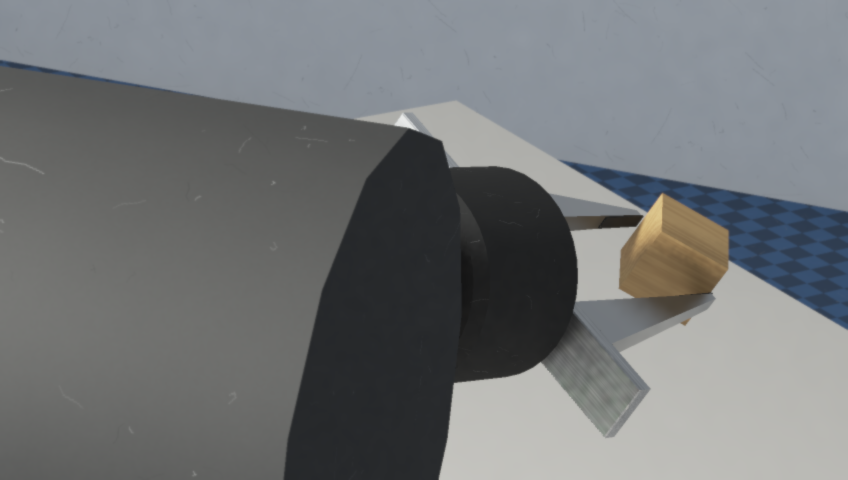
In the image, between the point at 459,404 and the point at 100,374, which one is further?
the point at 459,404

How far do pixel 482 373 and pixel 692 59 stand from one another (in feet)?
8.561

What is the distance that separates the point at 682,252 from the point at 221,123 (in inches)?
23.96

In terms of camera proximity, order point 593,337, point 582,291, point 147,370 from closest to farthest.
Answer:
point 147,370, point 593,337, point 582,291

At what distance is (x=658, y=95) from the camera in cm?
360.7

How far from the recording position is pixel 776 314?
5.210ft

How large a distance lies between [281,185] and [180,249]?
0.019 meters

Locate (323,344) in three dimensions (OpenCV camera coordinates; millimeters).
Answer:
(-15, 16, 463)

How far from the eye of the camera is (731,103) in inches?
140.86

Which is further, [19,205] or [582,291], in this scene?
[582,291]

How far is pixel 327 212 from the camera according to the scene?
0.468 m

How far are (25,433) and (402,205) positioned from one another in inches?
2.91

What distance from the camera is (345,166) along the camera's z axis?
0.476m

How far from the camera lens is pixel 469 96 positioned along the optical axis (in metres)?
3.694

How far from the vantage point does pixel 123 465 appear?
18.09 inches

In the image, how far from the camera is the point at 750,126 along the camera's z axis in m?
3.580

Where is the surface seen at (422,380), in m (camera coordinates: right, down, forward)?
(0.000, 0.024, 0.527)

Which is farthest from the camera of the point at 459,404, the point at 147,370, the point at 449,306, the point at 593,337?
the point at 459,404

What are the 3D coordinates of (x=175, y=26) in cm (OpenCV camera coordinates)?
(-30.7, -26.4, 380.2)

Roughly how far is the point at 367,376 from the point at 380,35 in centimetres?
322.7

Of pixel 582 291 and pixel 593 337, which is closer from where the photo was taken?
pixel 593 337

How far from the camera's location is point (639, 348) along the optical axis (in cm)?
154.2

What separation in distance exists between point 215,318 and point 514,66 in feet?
10.531
